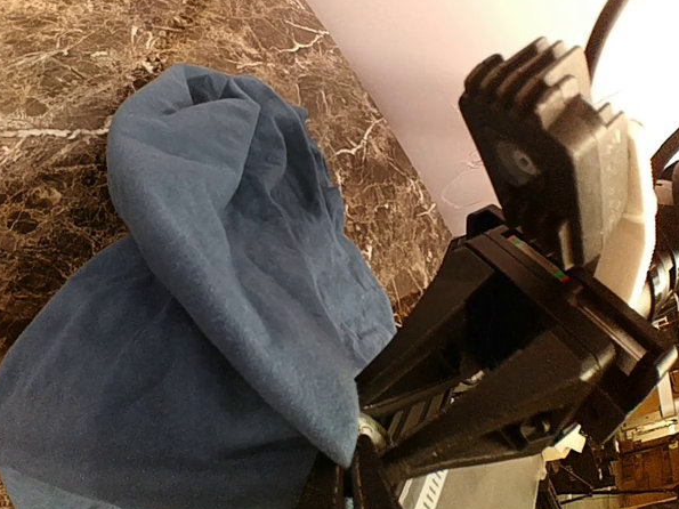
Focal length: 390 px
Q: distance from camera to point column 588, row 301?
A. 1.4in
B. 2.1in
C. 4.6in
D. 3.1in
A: C
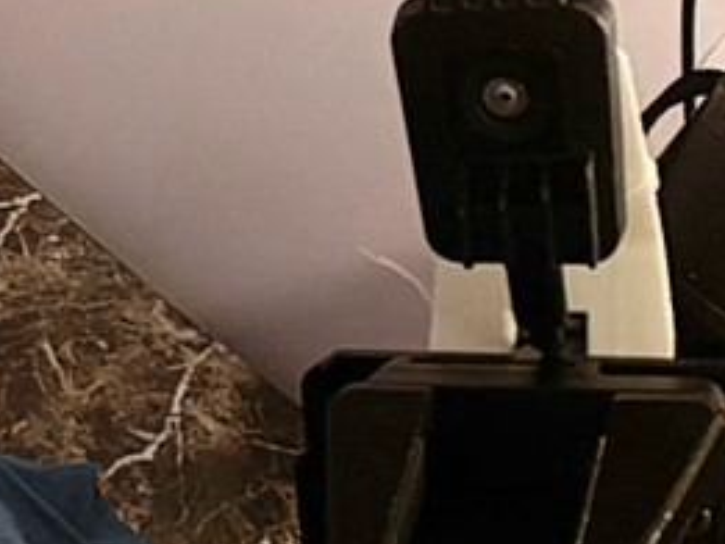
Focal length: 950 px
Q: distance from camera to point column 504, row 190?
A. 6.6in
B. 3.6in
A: A
